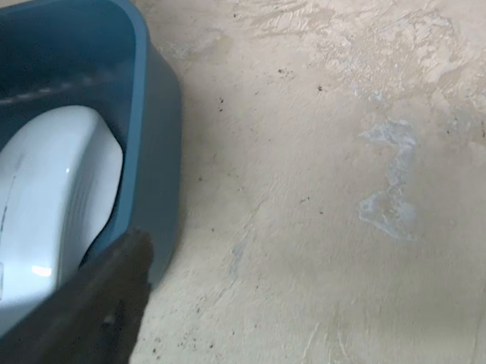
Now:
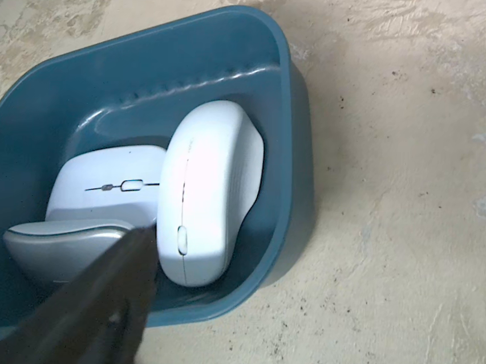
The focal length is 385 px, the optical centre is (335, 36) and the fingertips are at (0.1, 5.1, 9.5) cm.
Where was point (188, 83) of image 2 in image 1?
[35, 87]
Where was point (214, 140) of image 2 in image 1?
[54, 152]
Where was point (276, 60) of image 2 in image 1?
[134, 51]
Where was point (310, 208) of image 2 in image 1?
[173, 227]
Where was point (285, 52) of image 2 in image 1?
[143, 41]
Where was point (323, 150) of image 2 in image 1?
[195, 158]
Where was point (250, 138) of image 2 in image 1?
[104, 149]
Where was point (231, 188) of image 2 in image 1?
[71, 211]
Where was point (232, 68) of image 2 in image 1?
[92, 68]
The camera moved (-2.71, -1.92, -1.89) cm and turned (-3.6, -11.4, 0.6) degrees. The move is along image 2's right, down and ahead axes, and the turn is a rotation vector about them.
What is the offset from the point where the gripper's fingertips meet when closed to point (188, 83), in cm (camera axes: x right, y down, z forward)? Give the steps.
In image 1: (35, 87)
Lens distortion: small
With the camera's turn undone = (35, 87) rotated by (3.6, 11.4, -0.6) degrees = (144, 60)
Disparity in x = 144 - 188 = -44 px
Pixels from centre = 144 - 335 = -191 px
Depth = (focal length * move right - pixels from centre * move ahead) / disparity = (385 * (-2.71) - (-191) * (-1.89)) / (-44) = (-1043.35 - 360.99) / (-44) = -1404.34 / (-44) = 31.9 cm
Right of the camera ≈ -12.2 cm
Down from the camera ≈ 3.6 cm
Offset = (right, down, depth) - fingertips = (-12.2, 3.6, 31.9) - (0.1, 5.1, 9.5) = (-12.3, -1.5, 22.4) cm
Between the fingers? no
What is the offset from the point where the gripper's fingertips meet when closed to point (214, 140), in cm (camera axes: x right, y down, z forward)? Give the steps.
In image 1: (54, 152)
Lens distortion: small
With the camera's turn undone = (54, 152) rotated by (3.6, 11.4, -0.6) degrees = (162, 117)
Disparity in x = 162 - 214 = -52 px
Pixels from centre = 162 - 335 = -173 px
Depth = (focal length * move right - pixels from centre * move ahead) / disparity = (385 * (-2.71) - (-173) * (-1.89)) / (-52) = (-1043.35 - 326.97) / (-52) = -1370.32 / (-52) = 26.4 cm
Right of the camera ≈ -8.3 cm
Down from the camera ≈ 6.6 cm
Offset = (right, down, depth) - fingertips = (-8.3, 6.6, 26.4) - (0.1, 5.1, 9.5) = (-8.4, 1.5, 16.9) cm
Between the fingers? no
